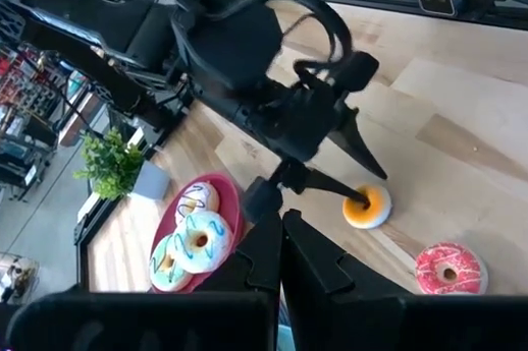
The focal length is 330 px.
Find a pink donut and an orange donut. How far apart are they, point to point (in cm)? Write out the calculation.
Pink donut: at (452, 271), depth ≈ 25.5 cm
Orange donut: at (366, 217), depth ≈ 32.4 cm
Gap across the image ≈ 5.5 cm
Depth gap = 32.4 − 25.5 = 6.9 cm
Distance = √(gap across the image² + depth gap²) = √(5.5² + 6.9²) = 8.8 cm
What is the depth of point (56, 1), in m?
0.337
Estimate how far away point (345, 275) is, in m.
0.064
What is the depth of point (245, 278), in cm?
6.2
